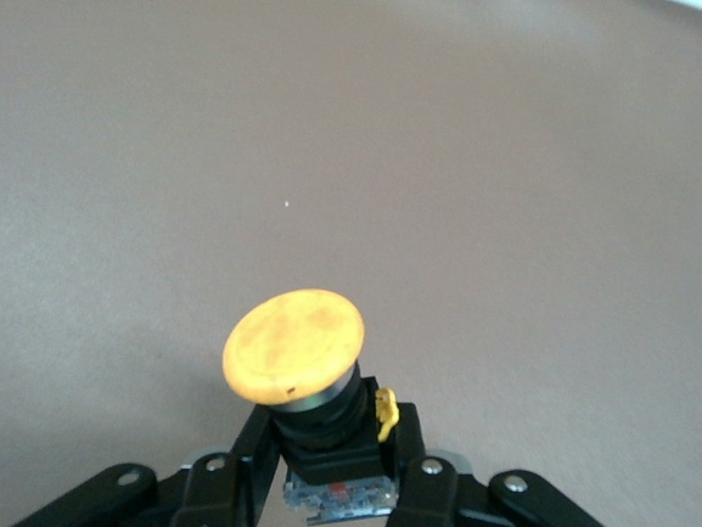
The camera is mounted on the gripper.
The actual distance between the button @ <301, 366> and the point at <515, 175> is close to 23.9 cm.
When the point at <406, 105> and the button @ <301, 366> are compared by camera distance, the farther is the point at <406, 105>.
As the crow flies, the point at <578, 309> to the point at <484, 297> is 5.6 cm.
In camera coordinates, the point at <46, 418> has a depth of 22.6 cm.
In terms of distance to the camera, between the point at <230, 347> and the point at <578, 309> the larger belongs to the point at <578, 309>.
